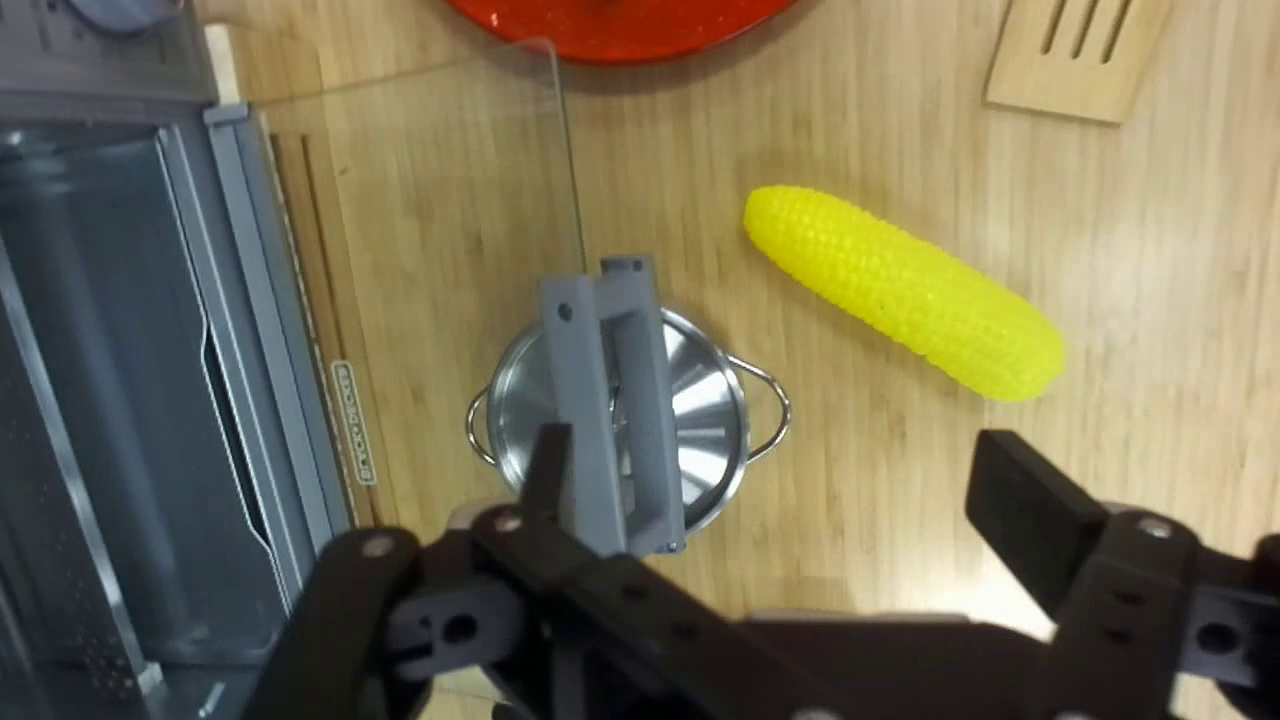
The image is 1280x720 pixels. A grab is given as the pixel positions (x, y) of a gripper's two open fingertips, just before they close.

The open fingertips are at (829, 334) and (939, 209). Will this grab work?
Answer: Yes

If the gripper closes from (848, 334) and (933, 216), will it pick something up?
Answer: Yes

